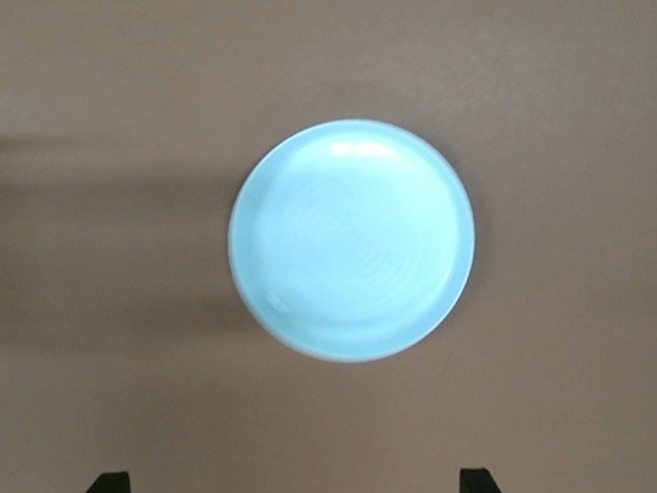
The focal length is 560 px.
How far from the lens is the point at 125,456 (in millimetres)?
478

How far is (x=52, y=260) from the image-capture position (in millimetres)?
448

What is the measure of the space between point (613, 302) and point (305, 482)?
298 mm

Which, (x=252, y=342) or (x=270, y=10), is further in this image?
(x=252, y=342)

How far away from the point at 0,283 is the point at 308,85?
29.7cm

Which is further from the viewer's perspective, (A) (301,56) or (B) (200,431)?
(B) (200,431)

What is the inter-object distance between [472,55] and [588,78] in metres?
0.09

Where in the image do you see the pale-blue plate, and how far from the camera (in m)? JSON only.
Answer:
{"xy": [352, 240], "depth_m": 0.433}

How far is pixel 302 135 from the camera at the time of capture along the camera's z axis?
416 millimetres

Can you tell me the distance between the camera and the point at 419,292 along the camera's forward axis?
1.435 feet

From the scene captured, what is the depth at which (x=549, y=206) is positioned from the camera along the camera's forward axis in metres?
0.43

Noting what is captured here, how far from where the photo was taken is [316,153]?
0.42 metres

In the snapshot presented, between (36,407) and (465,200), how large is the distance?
0.40 metres

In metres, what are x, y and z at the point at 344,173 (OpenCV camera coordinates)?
(0.012, -0.055, 0.424)

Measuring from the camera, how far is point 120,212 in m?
0.44

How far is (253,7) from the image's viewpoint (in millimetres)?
408

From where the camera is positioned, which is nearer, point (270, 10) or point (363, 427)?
point (270, 10)

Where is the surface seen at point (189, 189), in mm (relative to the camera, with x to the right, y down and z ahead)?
(-108, -44, 434)
